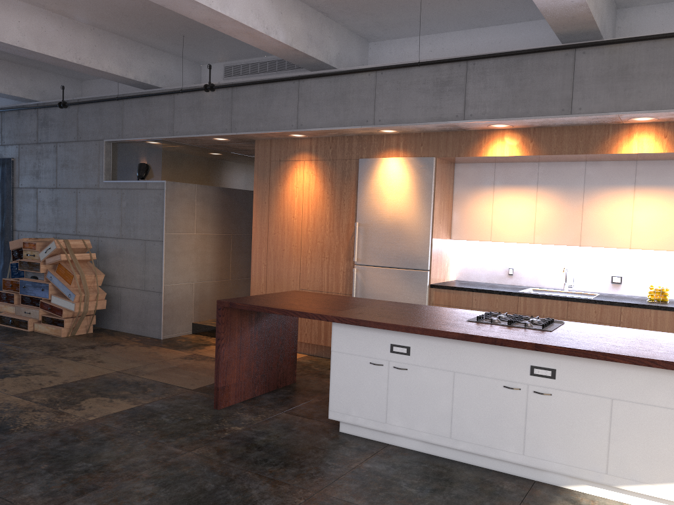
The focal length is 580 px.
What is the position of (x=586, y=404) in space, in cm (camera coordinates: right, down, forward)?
(142, 88, 368)

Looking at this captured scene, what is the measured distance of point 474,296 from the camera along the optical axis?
6.22m

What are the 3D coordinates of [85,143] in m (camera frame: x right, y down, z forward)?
(-4.07, -1.80, 8.56)

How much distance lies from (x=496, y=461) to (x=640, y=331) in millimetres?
1479

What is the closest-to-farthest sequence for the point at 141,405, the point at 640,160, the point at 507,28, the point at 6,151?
the point at 141,405, the point at 640,160, the point at 507,28, the point at 6,151

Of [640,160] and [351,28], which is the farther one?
[351,28]

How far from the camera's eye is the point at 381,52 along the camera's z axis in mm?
7274

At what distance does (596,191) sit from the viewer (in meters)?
6.08

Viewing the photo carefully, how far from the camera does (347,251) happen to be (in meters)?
6.98

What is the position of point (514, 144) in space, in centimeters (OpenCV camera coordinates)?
(156, -123, 595)

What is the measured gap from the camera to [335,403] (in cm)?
462

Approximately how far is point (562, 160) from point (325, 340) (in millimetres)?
3433

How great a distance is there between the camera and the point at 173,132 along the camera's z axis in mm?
7664

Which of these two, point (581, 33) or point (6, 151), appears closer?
point (581, 33)

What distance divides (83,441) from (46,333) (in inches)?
171

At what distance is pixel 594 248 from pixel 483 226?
122cm

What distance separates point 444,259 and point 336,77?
2.37 m

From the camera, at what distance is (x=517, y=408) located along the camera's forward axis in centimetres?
390

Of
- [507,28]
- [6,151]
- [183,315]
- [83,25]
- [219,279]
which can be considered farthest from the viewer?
[6,151]

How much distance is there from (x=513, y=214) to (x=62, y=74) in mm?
7905

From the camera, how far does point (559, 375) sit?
3.76 meters

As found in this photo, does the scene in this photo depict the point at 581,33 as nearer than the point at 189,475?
No

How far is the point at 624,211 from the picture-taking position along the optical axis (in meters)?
5.96
